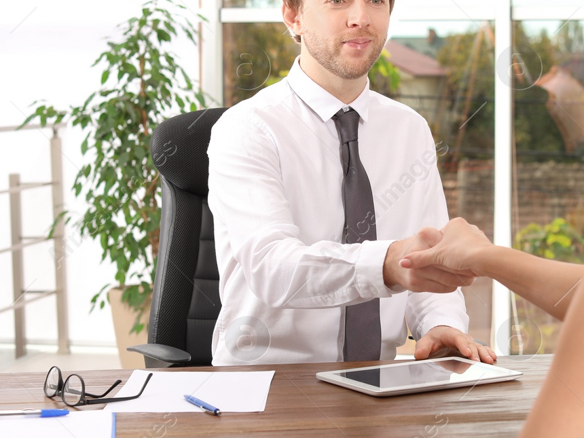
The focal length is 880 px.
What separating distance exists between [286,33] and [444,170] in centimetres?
102

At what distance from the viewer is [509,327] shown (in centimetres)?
432

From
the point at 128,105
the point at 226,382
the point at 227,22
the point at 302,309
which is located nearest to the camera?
the point at 226,382

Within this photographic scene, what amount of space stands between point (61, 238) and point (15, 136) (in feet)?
1.85

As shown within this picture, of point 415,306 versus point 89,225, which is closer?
point 415,306

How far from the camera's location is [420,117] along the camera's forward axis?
2.19 m

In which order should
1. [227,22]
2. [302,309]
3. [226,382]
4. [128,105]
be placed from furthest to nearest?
1. [227,22]
2. [128,105]
3. [302,309]
4. [226,382]

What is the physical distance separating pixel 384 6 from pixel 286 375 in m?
0.96

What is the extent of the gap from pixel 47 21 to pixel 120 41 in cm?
36

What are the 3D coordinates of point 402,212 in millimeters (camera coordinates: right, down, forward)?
(259, -14, 2055)

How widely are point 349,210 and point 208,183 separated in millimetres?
366

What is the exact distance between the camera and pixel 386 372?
1.47 metres

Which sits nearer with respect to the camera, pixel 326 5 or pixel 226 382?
pixel 226 382

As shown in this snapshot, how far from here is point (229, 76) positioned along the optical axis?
177 inches

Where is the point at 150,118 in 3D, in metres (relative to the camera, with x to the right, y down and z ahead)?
(-0.60, -0.43, 3.81)

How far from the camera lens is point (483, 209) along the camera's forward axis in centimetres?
428

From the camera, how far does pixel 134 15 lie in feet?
14.3

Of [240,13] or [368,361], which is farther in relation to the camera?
[240,13]

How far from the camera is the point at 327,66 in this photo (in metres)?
1.99

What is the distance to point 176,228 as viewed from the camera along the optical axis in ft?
7.03

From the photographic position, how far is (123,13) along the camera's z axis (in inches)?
173

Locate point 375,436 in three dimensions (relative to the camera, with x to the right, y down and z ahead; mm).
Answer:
(111, 288, 1165)

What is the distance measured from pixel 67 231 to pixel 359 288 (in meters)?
3.33
